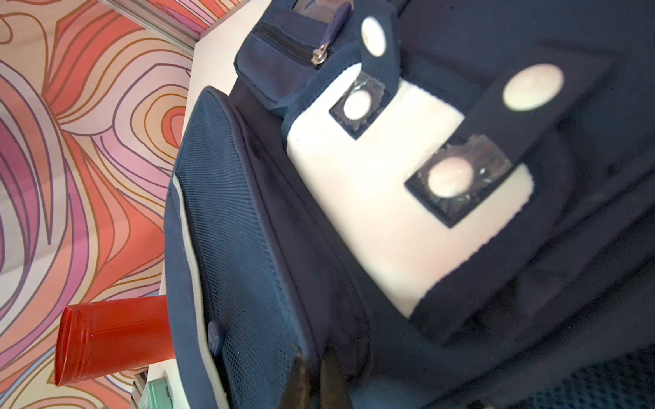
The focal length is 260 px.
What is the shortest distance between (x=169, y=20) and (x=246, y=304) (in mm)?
681

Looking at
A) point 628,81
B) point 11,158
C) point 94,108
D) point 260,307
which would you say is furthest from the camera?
point 94,108

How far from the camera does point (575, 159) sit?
0.255ft

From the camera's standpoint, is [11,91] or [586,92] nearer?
[586,92]

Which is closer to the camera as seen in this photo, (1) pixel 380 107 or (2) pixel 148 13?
(1) pixel 380 107

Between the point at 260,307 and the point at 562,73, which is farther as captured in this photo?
the point at 260,307

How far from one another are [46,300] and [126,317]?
8.10 inches

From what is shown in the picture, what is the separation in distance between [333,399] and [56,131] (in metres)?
0.649

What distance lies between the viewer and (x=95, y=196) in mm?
500

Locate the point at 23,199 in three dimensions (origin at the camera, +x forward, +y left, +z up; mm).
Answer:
(430, 516, 7)

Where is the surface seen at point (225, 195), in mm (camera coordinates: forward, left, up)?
(141, 56, 5)

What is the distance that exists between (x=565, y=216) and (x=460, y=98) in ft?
0.165

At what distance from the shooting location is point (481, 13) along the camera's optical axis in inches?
4.29

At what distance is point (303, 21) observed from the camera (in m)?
0.190

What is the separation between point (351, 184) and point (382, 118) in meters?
0.030

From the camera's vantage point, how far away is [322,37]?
16.9 cm

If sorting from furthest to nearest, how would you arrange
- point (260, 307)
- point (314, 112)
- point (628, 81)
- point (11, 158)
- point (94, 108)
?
1. point (94, 108)
2. point (11, 158)
3. point (314, 112)
4. point (260, 307)
5. point (628, 81)

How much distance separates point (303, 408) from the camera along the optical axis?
0.065m

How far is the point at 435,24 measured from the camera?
123 millimetres

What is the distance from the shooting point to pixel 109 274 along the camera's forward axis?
51.6 cm

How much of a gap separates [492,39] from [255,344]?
153 millimetres

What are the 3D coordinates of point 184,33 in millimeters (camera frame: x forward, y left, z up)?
(598, 324, 362)

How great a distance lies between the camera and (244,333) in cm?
12.3
